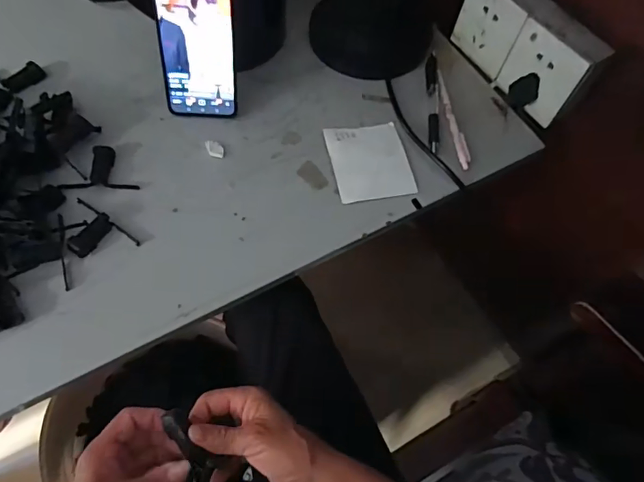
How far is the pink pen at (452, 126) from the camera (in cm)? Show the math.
Edge pixels: (438, 70), (468, 170)
Real size across the line of sight ~ 11.7 cm
Size in the image = sqrt((468 - 438)**2 + (170 - 70)**2) = 104 px
Focal length ~ 480 px
Distance = focal length * real size / size in the image = 480 * 11.7 / 104 = 54.0 cm
